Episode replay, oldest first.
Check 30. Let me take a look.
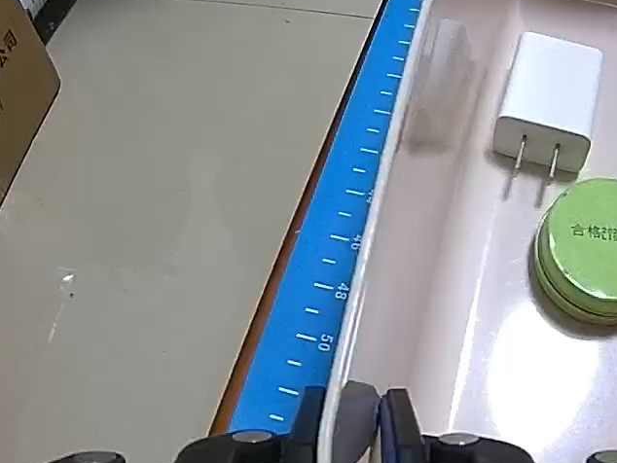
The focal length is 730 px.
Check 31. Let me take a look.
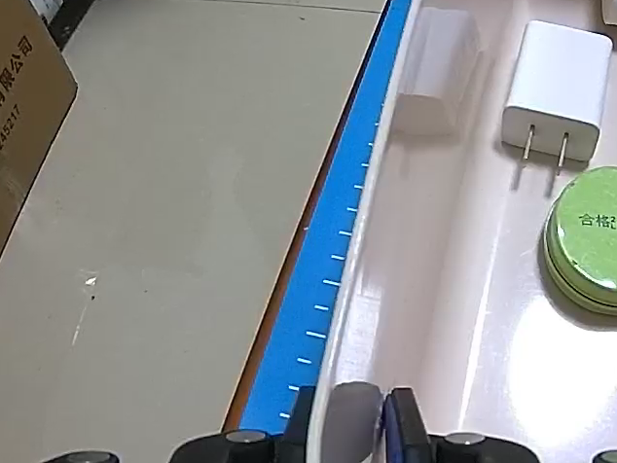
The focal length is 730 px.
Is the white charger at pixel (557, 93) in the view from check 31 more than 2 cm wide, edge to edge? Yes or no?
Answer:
yes
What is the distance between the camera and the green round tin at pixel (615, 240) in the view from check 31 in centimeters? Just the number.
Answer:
22.4
